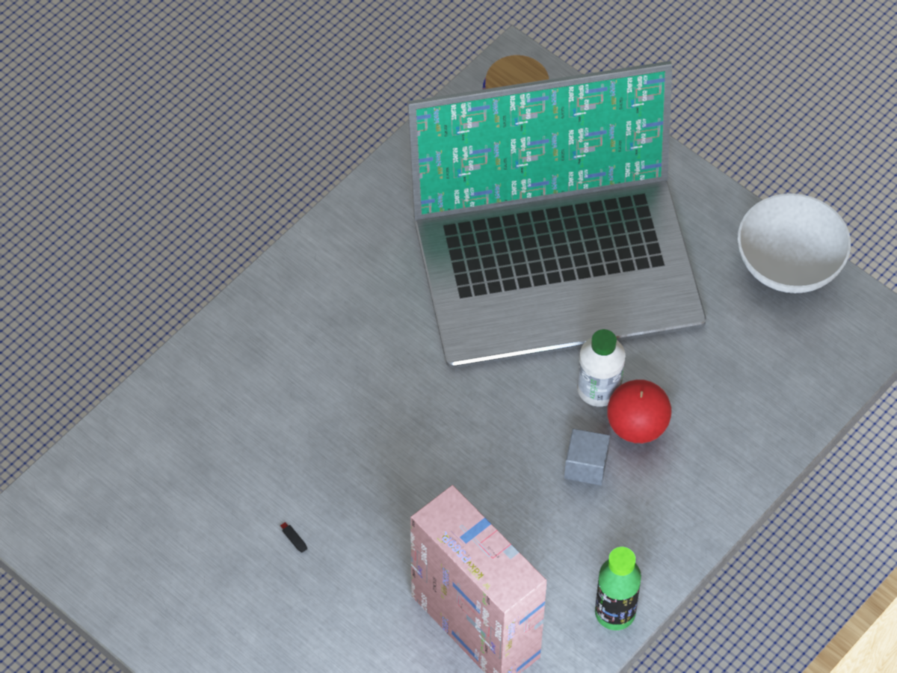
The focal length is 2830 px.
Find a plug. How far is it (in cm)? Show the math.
Location: (294, 537)
Edges: (282, 523), (304, 550)
Apparent size = sqrt((304 - 282)^2 + (550 - 523)^2) = 35 px
True size ≈ 4.3 cm
Depth = focal length * true size / apparent size = 2830 * 4.3 / 35 = 347.7 cm
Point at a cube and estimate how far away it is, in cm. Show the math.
Location: (587, 457)
Edges: (582, 481), (591, 432)
Apparent size = sqrt((591 - 582)^2 + (481 - 432)^2) = 50 px
True size ≈ 6.1 cm
Depth = focal length * true size / apparent size = 2830 * 6.1 / 50 = 345.3 cm
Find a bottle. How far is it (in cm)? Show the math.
Location: (600, 368)
Edges: (578, 365), (622, 369)
Apparent size = sqrt((622 - 578)^2 + (369 - 365)^2) = 44 px
True size ≈ 5.3 cm
Depth = focal length * true size / apparent size = 2830 * 5.3 / 44 = 340.9 cm
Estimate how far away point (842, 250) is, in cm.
354.8
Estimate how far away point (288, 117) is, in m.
4.835
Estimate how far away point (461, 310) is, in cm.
352.3
